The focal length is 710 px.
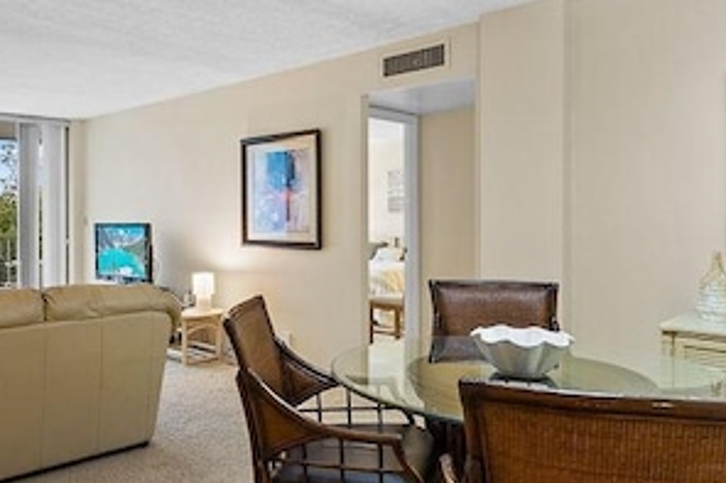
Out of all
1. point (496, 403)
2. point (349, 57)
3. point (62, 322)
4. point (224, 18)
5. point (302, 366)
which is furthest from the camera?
point (349, 57)

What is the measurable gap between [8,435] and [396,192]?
5673 millimetres

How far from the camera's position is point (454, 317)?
3098 millimetres

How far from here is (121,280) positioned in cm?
647

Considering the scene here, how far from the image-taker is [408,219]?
651 centimetres

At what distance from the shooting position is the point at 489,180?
4.20m

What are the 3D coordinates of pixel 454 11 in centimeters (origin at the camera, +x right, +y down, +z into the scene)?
(50, -130, 416)

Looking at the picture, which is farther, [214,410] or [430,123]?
[430,123]

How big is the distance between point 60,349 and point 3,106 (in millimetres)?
4671

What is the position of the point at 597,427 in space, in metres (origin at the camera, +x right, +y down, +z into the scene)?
(0.35, 0.29, 1.12)

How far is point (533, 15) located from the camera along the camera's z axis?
404 centimetres

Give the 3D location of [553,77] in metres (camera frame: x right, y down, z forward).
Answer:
(0.99, -0.87, 3.95)

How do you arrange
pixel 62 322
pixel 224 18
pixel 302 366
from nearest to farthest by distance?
1. pixel 302 366
2. pixel 62 322
3. pixel 224 18

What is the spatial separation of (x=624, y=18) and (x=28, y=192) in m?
6.16

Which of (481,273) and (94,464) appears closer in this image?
(94,464)

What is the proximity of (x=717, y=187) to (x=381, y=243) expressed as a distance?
4.58m

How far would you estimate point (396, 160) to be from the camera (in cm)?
818

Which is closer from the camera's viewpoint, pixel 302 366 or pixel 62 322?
pixel 302 366

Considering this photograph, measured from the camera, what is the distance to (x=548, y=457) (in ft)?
3.79

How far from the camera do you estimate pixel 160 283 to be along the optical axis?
6558 mm

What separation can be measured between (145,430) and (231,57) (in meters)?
2.76

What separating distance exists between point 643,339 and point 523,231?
83 cm

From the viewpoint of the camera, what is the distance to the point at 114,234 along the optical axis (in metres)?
6.60
